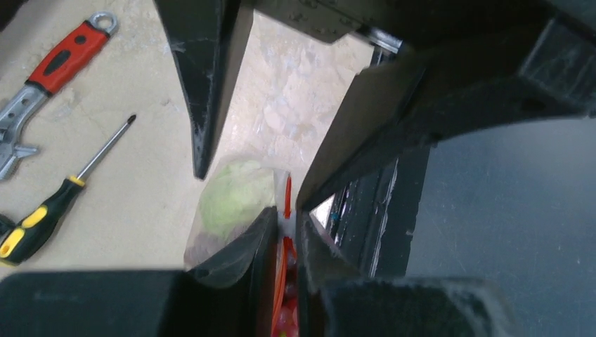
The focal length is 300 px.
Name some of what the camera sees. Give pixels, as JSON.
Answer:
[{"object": "stiffer zipper", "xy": [287, 203]}]

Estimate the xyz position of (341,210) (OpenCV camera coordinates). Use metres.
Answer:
(0.056, 0.056, 0.423)

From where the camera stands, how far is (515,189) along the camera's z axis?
19.87 inches

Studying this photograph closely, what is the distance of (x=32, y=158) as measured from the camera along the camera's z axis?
34.2cm

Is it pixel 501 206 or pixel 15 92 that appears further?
pixel 501 206

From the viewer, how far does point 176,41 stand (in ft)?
0.301

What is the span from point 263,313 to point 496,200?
512 mm

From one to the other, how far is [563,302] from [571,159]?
257mm

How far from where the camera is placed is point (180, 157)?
1.262 feet

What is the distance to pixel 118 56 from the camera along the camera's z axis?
393 mm

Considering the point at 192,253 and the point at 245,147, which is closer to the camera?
the point at 192,253

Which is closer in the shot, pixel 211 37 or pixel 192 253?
pixel 211 37

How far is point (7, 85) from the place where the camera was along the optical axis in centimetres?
35.2

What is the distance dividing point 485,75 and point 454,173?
45.7 cm

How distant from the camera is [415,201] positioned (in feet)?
1.476

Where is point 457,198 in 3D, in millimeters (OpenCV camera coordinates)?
(243, 45, 471)

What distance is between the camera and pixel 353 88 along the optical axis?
0.138 metres

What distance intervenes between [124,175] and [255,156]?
0.160 metres
